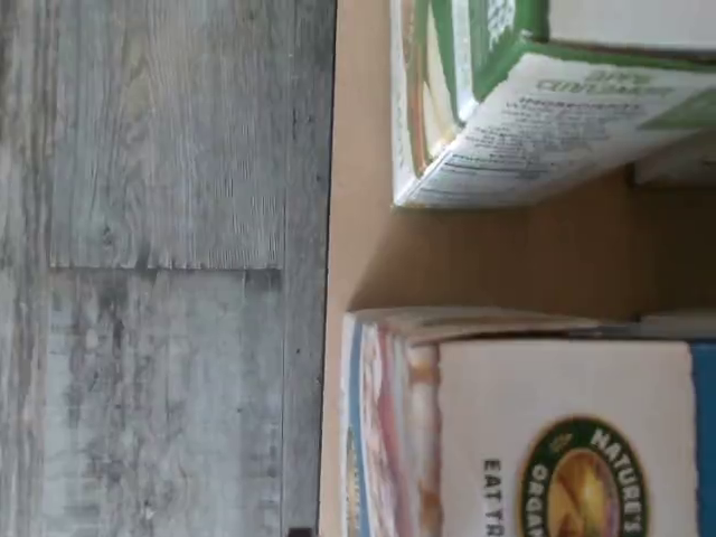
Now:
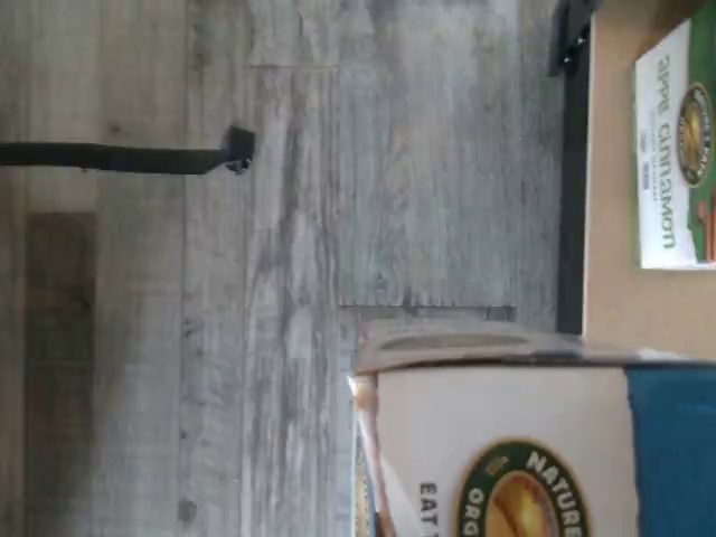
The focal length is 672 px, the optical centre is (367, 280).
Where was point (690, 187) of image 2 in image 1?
[405, 66]
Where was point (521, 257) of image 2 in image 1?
[292, 207]
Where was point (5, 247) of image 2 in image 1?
out of view
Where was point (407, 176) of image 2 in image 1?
[146, 99]
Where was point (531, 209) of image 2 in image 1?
[305, 146]
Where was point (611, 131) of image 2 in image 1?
[362, 23]
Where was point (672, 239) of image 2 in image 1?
[402, 153]
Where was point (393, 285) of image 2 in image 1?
[124, 241]
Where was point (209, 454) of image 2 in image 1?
out of view
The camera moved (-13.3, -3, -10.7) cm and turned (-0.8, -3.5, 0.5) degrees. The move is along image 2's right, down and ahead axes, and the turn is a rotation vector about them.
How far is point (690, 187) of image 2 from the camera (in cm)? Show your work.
Match in image 1: (405, 66)
Lens distortion: small
Without the rotation = (405, 66) rotated by (0.8, 3.5, -0.5) degrees = (445, 54)
Disparity in x = 445 − 690 = -245 px
Pixels from centre = 445 − 367 = 78 px
Depth = (focal length × move right − pixels from centre × move ahead) / disparity = (672 × (-13.3) − 78 × (-10.7)) / (-245) = (-8937.6 − (-834.6)) / (-245) = -8103 / (-245) = 33.1 cm
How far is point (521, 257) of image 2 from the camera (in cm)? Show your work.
Match in image 1: (292, 207)
Lens distortion: small
Without the rotation = (292, 207) rotated by (0.8, 3.5, -0.5) degrees = (333, 198)
Disparity in x = 333 − 521 = -188 px
Pixels from centre = 333 − 367 = -34 px
Depth = (focal length × move right − pixels from centre × move ahead) / disparity = (672 × (-13.3) − (-34) × (-10.7)) / (-188) = (-8937.6 − 363.8) / (-188) = -9301.4 / (-188) = 49.5 cm
